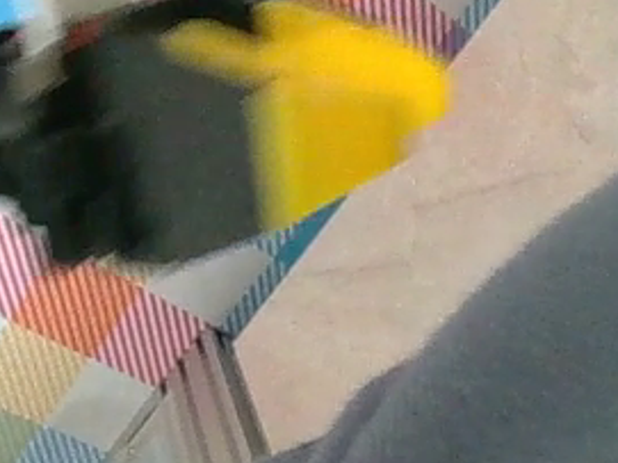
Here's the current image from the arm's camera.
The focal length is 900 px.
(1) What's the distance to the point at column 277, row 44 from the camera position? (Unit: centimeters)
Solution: 27.2 cm.
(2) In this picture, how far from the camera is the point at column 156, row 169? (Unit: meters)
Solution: 0.225 m.
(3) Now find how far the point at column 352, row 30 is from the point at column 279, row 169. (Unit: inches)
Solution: 3.0 in.
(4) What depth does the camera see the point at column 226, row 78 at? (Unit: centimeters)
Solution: 20.9 cm.
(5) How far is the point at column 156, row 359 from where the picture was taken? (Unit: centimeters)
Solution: 83.2 cm.
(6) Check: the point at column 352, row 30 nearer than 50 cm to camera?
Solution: Yes.
